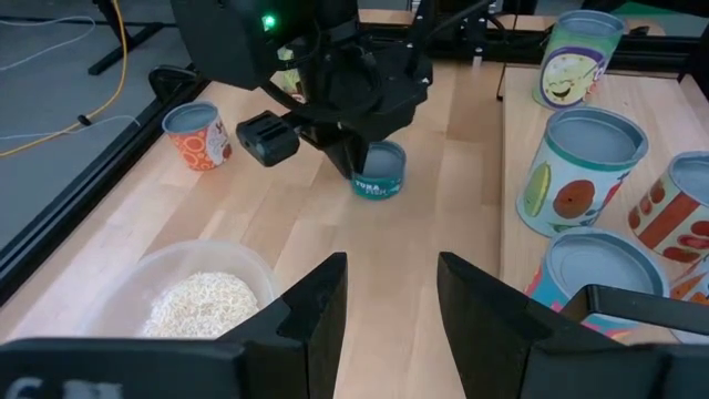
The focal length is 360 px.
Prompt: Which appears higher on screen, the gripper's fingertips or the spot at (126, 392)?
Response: the gripper's fingertips

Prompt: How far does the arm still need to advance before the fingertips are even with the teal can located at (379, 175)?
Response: approximately 11in

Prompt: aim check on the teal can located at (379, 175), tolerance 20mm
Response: nope

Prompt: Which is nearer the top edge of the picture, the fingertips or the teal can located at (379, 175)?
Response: the teal can located at (379, 175)

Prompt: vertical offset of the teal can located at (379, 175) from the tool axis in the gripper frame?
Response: 2in down

